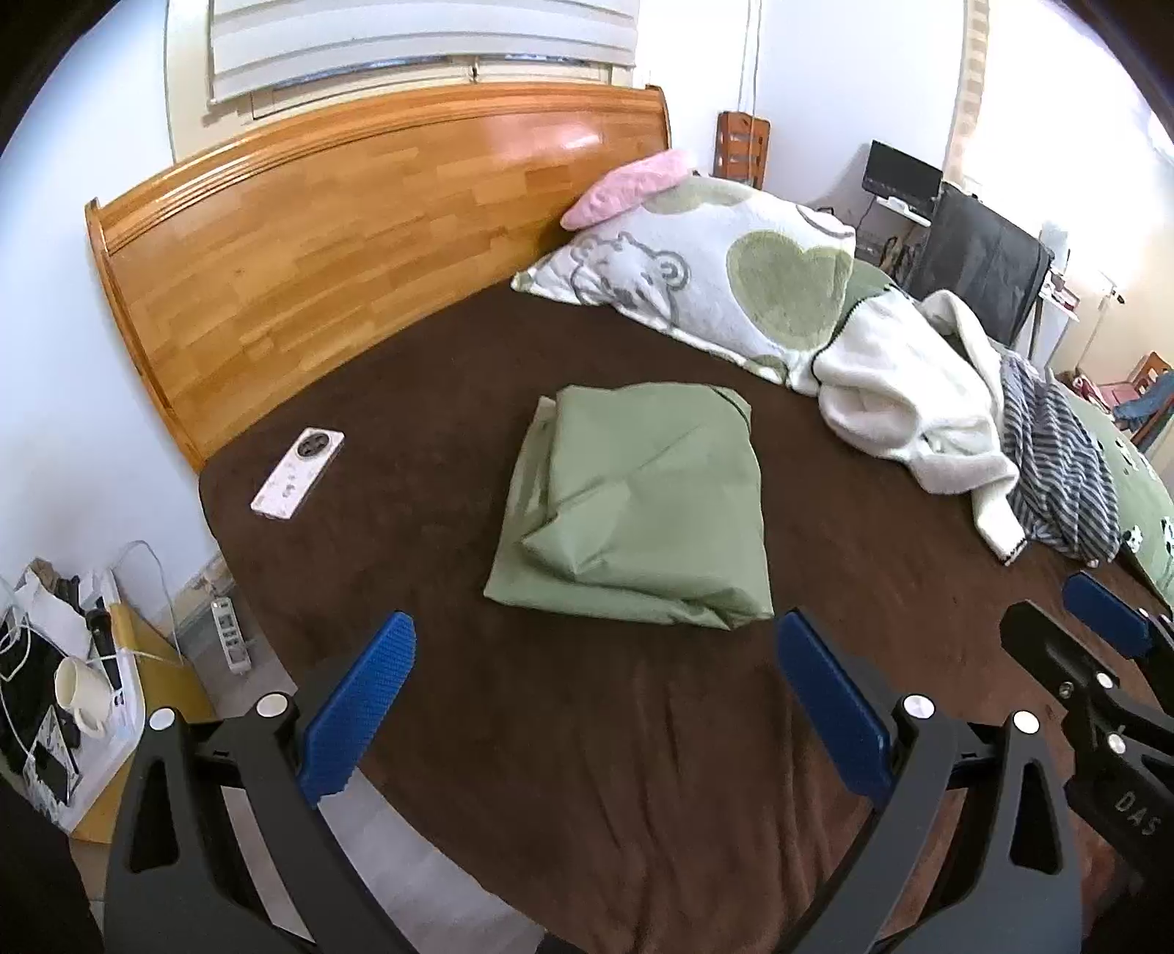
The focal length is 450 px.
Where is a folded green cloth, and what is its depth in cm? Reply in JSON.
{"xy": [639, 507], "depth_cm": 45.2}
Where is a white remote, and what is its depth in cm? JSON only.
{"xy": [298, 474], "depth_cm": 51.7}
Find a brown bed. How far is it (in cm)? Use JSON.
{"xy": [588, 734], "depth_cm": 35.5}
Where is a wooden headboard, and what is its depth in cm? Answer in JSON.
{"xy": [573, 140], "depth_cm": 85.5}
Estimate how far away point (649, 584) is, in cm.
40.4
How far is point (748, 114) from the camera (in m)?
1.481
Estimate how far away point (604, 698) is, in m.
0.380
